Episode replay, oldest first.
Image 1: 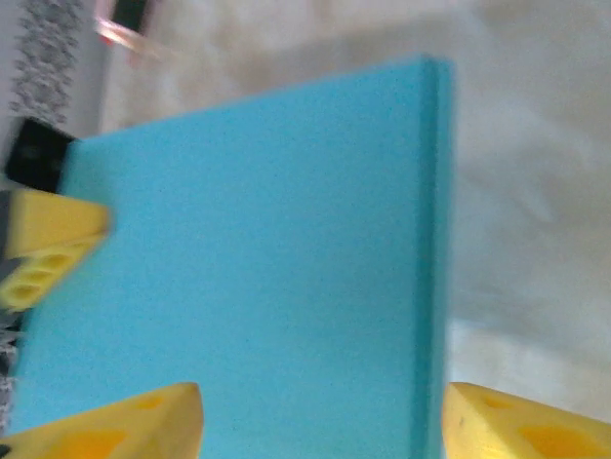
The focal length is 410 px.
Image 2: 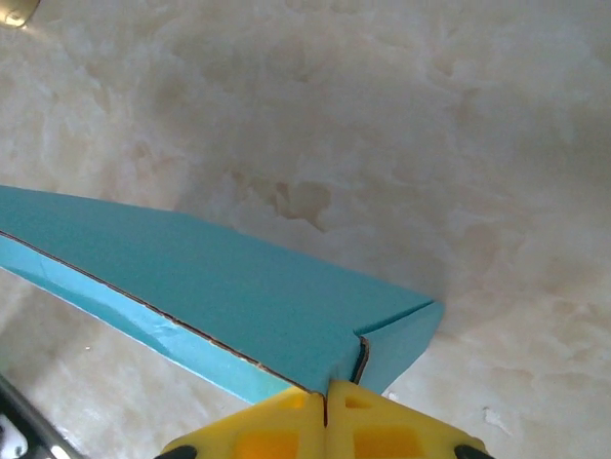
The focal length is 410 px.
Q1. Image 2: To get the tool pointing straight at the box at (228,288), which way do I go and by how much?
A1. 3.0 cm to the left and 0.5 cm up to line up with the box at (228,288).

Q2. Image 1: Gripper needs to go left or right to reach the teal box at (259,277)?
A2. For the teal box at (259,277), it's left.

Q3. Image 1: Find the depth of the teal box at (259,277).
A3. The camera is 14.5 cm from the teal box at (259,277).

